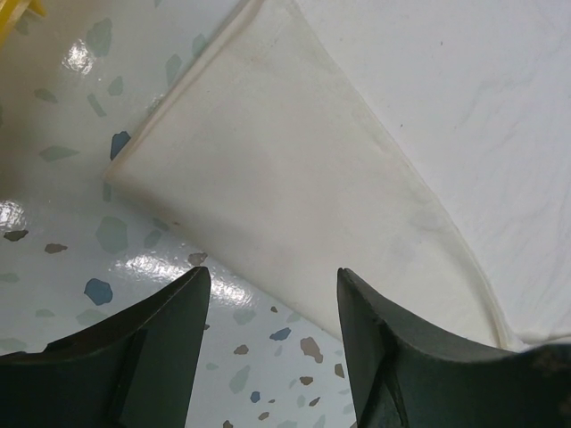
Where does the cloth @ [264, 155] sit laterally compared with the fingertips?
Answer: left by 0.3 inches
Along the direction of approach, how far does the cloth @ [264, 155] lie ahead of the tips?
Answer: ~3.3 inches
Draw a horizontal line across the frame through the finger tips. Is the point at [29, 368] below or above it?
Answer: below
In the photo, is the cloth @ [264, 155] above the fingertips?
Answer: yes
